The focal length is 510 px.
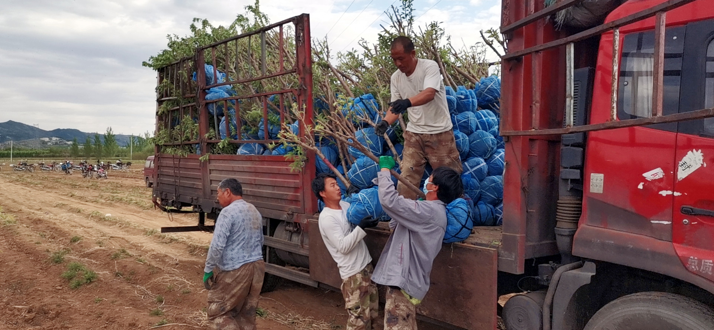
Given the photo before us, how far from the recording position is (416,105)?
11.9ft

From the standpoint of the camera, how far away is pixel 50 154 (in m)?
64.6

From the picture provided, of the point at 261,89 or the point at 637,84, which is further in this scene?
the point at 261,89

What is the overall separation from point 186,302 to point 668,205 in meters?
4.90

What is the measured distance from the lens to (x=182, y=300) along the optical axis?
19.0ft

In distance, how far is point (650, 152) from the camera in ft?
8.26

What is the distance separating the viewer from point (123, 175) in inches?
1303

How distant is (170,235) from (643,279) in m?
8.91

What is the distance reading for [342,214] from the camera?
13.1ft

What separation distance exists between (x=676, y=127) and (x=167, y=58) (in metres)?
6.44

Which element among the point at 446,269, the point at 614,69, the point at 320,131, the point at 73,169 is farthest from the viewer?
the point at 73,169

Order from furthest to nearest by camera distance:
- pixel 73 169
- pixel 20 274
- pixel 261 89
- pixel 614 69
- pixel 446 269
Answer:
pixel 73 169, pixel 20 274, pixel 261 89, pixel 446 269, pixel 614 69

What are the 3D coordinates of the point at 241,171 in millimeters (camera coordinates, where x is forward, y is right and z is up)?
(5465, -1235, -67)

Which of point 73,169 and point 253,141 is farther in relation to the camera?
point 73,169

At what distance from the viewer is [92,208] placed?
1495 cm

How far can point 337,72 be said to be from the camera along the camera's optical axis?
5.55 m

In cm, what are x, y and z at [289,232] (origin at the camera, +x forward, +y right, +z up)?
(505, -67, -67)

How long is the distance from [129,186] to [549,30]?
23321mm

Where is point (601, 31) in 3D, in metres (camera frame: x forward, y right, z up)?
(2.49, 1.19, 0.65)

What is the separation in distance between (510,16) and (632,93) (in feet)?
2.81

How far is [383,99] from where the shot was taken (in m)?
4.80

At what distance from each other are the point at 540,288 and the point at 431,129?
139 cm

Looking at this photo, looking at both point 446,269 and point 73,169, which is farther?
point 73,169
